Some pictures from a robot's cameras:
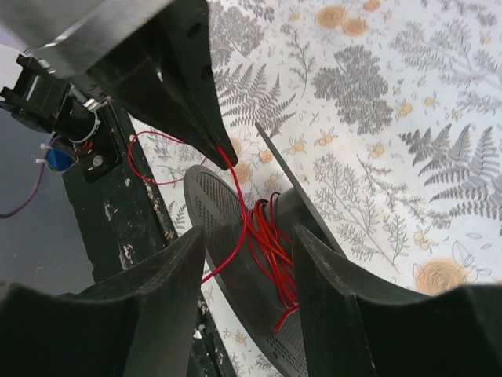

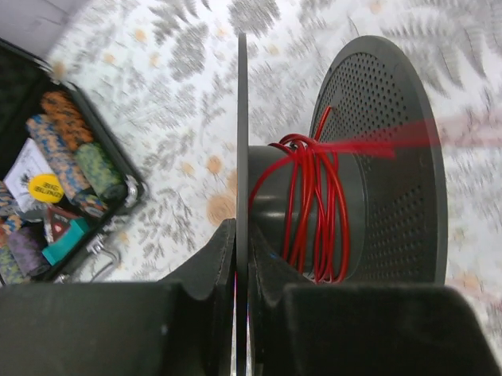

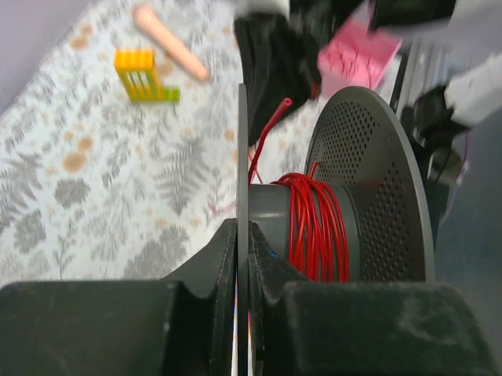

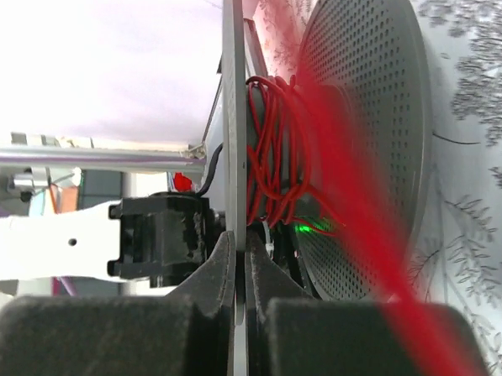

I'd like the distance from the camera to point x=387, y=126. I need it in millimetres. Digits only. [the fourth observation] 162
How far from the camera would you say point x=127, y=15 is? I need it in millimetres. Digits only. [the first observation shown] 106
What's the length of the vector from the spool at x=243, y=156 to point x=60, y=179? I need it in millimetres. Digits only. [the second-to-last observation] 546
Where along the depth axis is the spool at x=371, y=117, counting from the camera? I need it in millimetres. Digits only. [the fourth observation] 174
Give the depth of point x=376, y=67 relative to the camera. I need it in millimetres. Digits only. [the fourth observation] 168
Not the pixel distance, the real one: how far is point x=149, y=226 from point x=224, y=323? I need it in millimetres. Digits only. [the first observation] 173
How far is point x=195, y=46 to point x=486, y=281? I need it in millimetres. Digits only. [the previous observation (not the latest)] 722
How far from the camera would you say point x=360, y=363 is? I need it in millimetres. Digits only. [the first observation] 62
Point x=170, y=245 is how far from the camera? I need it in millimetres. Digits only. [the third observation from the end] 396
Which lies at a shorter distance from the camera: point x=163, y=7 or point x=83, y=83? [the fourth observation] point x=163, y=7
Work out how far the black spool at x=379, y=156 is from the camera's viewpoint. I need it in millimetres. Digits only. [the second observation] 146
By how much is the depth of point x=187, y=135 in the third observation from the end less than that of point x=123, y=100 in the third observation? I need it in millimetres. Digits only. 231
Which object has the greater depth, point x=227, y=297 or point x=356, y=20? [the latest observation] point x=356, y=20
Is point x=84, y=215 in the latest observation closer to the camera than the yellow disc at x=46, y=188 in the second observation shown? Yes
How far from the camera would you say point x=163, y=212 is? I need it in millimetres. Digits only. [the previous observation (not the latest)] 537
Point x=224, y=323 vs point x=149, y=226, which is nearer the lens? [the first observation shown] point x=224, y=323
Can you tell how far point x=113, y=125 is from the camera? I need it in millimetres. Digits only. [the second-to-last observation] 596
